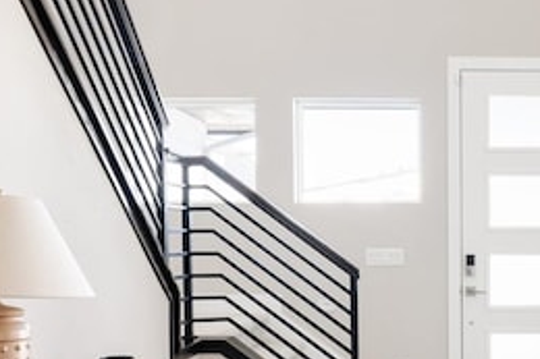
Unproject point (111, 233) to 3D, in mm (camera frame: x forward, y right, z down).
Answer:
(2880, -619, 225)

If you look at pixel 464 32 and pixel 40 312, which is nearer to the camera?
pixel 40 312

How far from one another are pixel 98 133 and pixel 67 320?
0.73 metres

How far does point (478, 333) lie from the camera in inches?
181

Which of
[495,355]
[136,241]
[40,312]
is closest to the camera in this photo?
[40,312]

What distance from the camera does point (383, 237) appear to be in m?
4.78

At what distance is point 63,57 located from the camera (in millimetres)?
2553

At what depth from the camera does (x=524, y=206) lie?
4.63 metres

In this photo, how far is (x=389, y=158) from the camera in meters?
4.89

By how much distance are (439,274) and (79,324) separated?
9.24 ft

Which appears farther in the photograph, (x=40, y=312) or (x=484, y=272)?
(x=484, y=272)

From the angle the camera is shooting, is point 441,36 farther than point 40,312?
Yes

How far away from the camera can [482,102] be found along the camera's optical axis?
4.72 meters

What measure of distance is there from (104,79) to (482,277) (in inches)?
116

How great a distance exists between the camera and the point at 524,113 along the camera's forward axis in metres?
4.68

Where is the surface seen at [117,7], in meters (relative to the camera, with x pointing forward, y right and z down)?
(3.12, -0.62, -0.73)

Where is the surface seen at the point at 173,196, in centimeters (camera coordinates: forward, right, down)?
(512, -67, 13)

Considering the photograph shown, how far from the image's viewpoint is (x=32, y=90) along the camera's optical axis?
2389mm

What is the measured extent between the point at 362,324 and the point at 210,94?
198 cm

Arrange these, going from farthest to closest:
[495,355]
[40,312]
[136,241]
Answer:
[495,355], [136,241], [40,312]

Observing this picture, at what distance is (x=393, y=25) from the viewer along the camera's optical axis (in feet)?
16.0

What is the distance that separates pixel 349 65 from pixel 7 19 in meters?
2.98

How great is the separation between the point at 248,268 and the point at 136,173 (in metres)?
1.94
